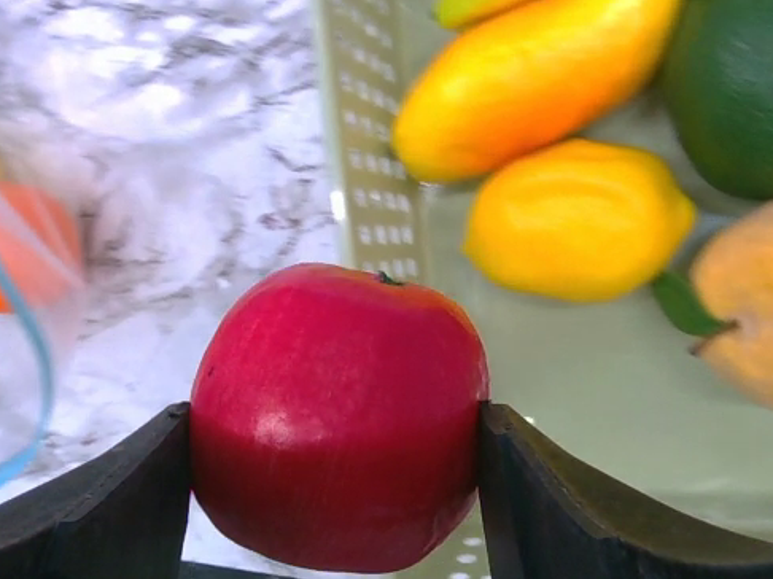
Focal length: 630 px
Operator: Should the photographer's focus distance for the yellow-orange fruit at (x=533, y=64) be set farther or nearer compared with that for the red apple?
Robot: farther
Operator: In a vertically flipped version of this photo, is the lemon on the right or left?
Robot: right
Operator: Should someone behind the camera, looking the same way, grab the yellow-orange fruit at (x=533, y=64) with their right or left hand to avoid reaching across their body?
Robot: right
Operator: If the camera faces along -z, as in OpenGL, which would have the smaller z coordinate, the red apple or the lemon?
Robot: the lemon
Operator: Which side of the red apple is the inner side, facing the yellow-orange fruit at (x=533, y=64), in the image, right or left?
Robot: right
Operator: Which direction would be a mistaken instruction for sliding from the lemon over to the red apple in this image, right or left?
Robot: right
